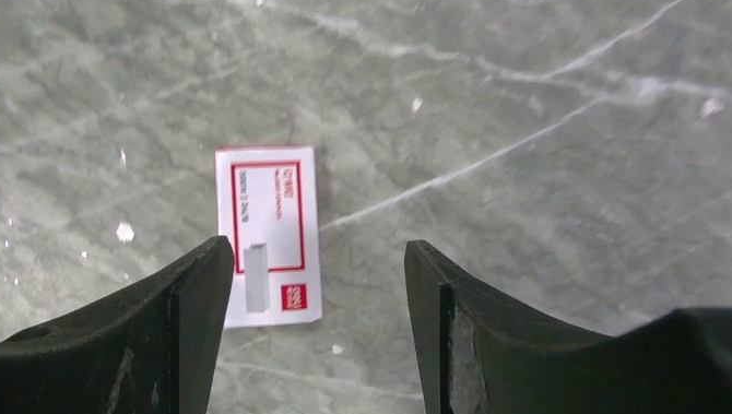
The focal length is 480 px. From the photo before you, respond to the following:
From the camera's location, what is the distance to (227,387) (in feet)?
0.621

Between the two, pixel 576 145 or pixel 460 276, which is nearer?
pixel 460 276

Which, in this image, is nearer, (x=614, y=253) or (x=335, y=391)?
(x=335, y=391)

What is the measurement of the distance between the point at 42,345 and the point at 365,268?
0.142m

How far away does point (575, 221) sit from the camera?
8.50 inches

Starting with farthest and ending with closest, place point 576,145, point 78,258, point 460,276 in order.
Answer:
point 576,145 → point 78,258 → point 460,276

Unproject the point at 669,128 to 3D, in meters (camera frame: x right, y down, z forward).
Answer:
(0.139, -0.036, 0.224)

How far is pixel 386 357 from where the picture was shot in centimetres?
20.1

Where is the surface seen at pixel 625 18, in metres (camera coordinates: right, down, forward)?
(0.119, -0.087, 0.221)

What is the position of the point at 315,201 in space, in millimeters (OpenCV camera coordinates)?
(-21, -2, 190)

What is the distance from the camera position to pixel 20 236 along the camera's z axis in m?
0.176

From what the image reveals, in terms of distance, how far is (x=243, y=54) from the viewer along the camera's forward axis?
7.55 inches

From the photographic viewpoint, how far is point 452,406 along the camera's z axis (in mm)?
95

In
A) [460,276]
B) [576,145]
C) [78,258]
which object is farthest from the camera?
[576,145]

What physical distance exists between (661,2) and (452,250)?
153 mm

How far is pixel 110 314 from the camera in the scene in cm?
8.6

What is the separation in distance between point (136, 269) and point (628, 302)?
213 mm

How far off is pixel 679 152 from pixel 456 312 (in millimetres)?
191

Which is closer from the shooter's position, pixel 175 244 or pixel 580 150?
pixel 175 244

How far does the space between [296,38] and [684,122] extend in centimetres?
18.1

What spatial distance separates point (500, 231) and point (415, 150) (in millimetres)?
51

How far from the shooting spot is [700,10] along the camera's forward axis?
22.8 cm

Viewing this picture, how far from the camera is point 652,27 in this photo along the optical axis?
224 millimetres
